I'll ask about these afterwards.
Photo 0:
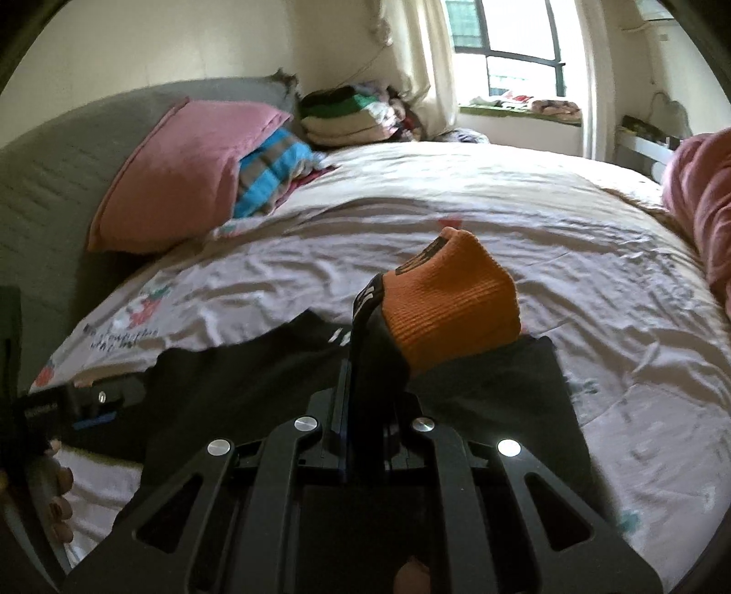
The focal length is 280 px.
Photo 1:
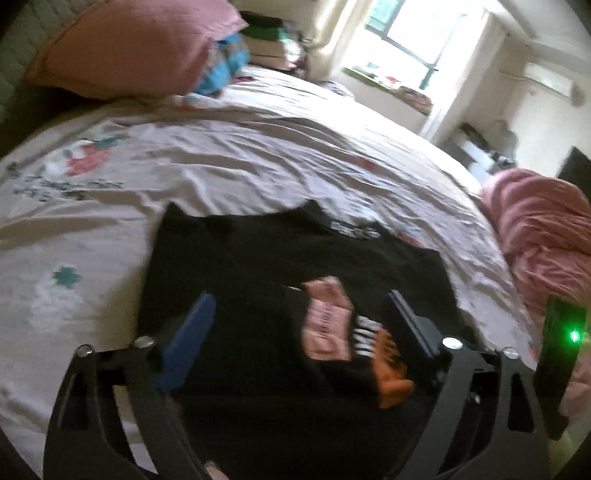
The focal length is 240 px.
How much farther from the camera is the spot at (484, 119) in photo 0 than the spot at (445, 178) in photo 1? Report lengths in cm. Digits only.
104.6

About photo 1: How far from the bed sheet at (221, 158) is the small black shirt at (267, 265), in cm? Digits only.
20.7

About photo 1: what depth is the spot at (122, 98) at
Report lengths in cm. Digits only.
35.1

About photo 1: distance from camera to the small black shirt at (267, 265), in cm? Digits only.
25.0

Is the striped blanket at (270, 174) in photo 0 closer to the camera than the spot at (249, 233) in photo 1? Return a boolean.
False

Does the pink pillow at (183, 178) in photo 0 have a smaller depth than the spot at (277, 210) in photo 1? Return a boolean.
False

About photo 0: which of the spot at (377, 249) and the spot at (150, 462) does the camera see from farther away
spot at (377, 249)

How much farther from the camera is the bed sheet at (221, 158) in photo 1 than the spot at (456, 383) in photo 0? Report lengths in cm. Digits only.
11.3

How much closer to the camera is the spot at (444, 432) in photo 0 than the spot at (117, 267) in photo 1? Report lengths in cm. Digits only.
11.4

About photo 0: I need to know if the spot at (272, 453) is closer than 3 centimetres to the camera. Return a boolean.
False

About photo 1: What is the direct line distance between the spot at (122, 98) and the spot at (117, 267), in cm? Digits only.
43.7

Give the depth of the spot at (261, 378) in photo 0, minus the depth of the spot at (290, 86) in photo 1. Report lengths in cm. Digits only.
-75.0

